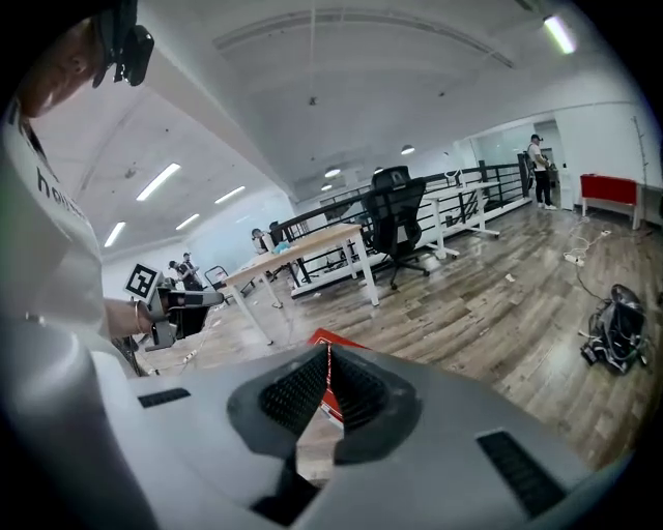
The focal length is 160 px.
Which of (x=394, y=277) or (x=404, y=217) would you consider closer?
(x=404, y=217)

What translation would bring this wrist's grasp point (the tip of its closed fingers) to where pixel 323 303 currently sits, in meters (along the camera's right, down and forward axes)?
(-0.070, 0.353, 1.673)

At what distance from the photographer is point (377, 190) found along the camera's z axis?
1.036 metres

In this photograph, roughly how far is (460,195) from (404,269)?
1.755 m

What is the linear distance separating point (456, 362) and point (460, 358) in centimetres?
3.7

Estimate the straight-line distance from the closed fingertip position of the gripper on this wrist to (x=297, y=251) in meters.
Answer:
1.104

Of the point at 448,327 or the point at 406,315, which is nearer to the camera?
the point at 448,327

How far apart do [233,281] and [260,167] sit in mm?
2336

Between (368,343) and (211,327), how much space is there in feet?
8.449

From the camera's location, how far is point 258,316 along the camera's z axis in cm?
205.2

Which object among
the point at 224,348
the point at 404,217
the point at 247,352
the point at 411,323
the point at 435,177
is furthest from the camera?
the point at 435,177

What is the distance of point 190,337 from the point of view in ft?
6.775

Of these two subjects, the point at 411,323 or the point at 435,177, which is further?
the point at 435,177

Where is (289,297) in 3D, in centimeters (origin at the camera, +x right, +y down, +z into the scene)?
(-60.3, 42.8, 225.2)

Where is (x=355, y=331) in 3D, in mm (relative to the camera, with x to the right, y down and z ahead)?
(206, 513, 1214)

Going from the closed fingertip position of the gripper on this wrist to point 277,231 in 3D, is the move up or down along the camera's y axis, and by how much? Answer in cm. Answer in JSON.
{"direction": "up", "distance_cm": 53.9}

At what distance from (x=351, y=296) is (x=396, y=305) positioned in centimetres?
53.2

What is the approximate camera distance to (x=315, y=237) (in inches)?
54.40

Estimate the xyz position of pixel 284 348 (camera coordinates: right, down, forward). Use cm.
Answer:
(-41.6, 72.1, 129.9)

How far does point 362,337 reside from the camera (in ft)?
3.707

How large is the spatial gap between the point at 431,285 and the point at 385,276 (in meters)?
0.562

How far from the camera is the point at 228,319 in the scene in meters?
2.275

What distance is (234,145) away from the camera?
56.21 inches

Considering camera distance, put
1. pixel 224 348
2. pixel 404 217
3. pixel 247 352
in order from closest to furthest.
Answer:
pixel 404 217 → pixel 247 352 → pixel 224 348

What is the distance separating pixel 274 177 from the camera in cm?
322.4

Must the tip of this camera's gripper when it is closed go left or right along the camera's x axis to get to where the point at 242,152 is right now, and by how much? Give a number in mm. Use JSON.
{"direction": "left", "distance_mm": 1178}

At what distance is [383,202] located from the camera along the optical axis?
111.0 cm
